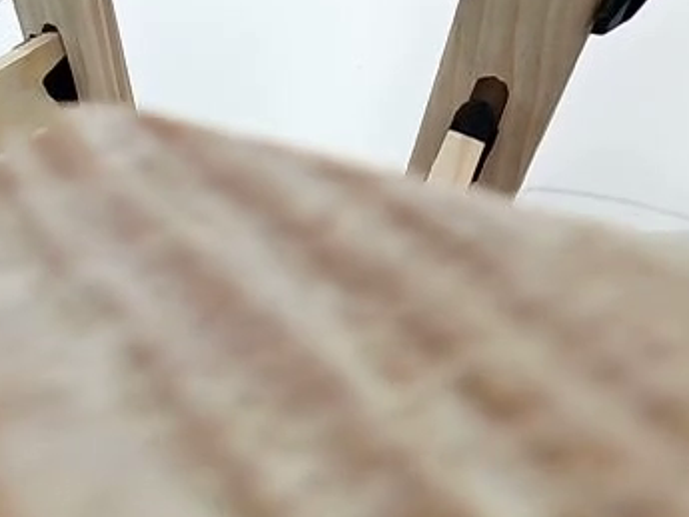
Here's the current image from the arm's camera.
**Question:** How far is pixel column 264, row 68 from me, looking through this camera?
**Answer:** about 49.2 cm

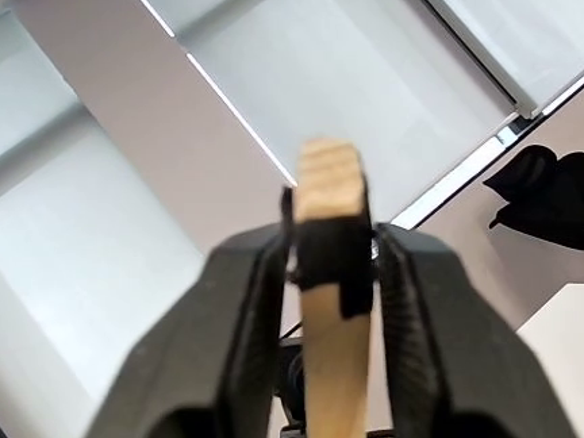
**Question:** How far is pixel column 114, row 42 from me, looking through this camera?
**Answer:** about 180.6 cm

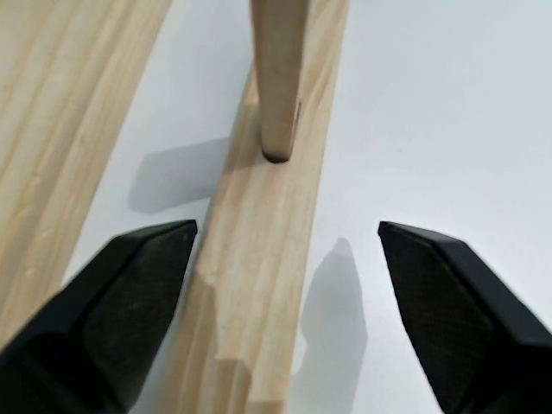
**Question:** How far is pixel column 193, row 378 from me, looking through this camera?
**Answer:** about 8.5 cm

